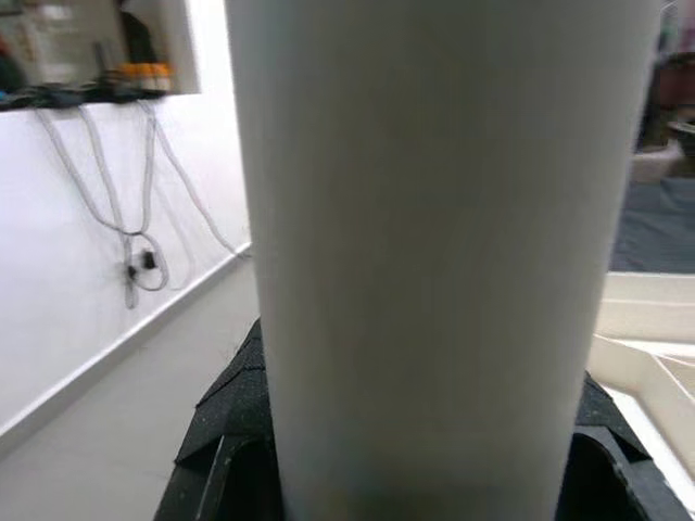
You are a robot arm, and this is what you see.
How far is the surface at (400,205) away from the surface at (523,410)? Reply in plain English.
Around 1.3 inches, point to point.
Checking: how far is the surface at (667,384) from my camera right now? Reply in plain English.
Around 10.7 inches.
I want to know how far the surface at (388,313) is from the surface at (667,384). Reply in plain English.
11.6 inches or so.
